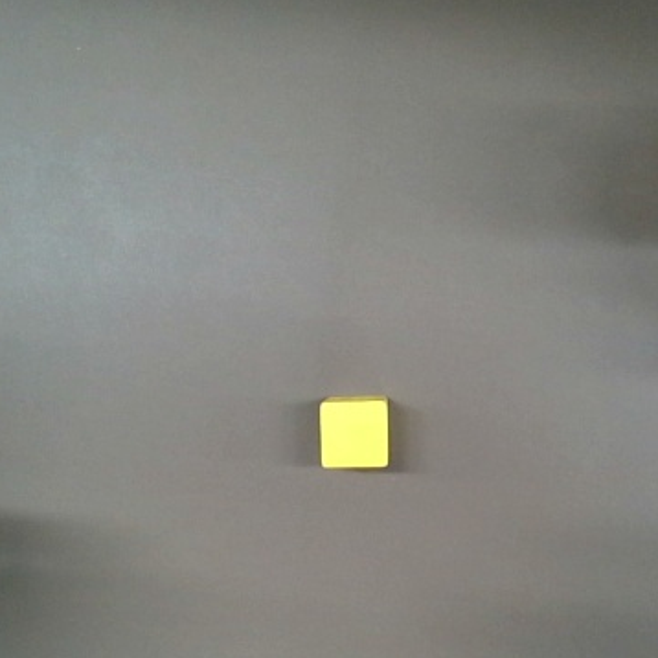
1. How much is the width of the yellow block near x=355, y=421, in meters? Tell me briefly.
Looks like 0.051 m.
